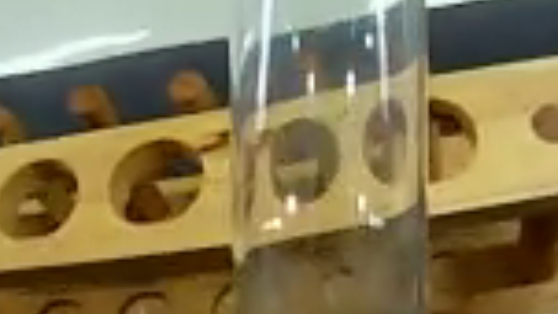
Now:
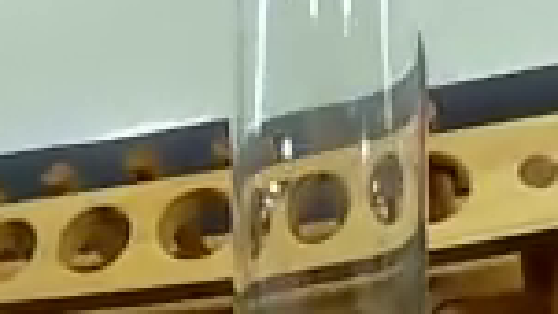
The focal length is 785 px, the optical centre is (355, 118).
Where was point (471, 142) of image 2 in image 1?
[475, 86]
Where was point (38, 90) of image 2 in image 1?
out of view
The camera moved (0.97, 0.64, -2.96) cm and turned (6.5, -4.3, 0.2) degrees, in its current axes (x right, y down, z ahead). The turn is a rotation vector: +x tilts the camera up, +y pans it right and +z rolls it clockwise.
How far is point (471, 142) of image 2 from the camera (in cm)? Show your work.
Match in image 1: (475, 86)
Lens distortion: small
Without the rotation = (475, 86) rotated by (-6.5, 4.3, -0.2) degrees = (536, 175)
Parallax in x = 536 - 471 = 65 px
Pixels from centre = 536 - 355 = 181 px
Depth = (focal length * move right - pixels from centre * move ahead) / parallax = (785 * 0.97 - 181 * (-2.96)) / 65 = (761.45 - (-535.76)) / 65 = 1297.21 / 65 = 20.0 cm
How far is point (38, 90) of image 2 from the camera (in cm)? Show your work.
Match in image 1: out of view, so can't triangulate
Depth ~ 165.4 cm
